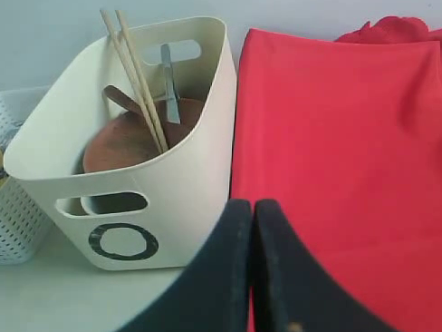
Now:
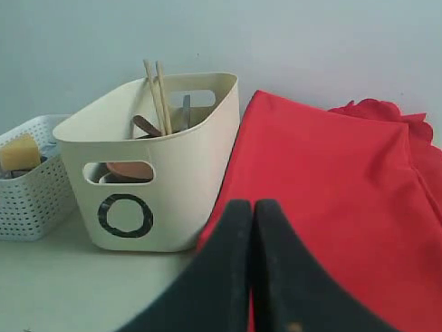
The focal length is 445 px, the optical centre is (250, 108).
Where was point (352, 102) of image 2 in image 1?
[369, 24]
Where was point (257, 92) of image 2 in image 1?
[251, 31]
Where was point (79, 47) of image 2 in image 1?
[13, 3]
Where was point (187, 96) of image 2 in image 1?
[165, 46]
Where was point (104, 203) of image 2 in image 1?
[93, 233]
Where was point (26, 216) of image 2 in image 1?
[6, 242]
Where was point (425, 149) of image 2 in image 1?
out of view
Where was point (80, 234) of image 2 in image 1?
[75, 248]
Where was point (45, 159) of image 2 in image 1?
hidden
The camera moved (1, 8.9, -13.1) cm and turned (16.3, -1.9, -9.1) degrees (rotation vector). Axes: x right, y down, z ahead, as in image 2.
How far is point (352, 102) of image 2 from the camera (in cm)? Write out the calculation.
Same point in image 1: (369, 24)
Lens distortion: small
Without the rotation = (369, 24) rotated by (-16.3, 1.9, 9.1) degrees = (386, 172)
Shift in y = 172 - 102 = 70 px
Pixels from centre = 172 - 108 = 64 px
Depth = (focal length · move down - pixels from centre · move ahead) / shift = (445 · 8.9 - 64 · (-13.1)) / 70 = (3960.5 - (-838.4)) / 70 = 4798.9 / 70 = 68.6 cm
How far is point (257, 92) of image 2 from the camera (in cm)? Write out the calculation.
Same point in image 1: (251, 31)
Lens distortion: small
Without the rotation = (251, 31) rotated by (-16.3, 1.9, 9.1) degrees = (268, 160)
Shift in y = 160 - 92 = 68 px
Pixels from centre = 160 - 108 = 52 px
Depth = (focal length · move down - pixels from centre · move ahead) / shift = (445 · 8.9 - 52 · (-13.1)) / 68 = (3960.5 - (-681.2)) / 68 = 4641.7 / 68 = 68.3 cm
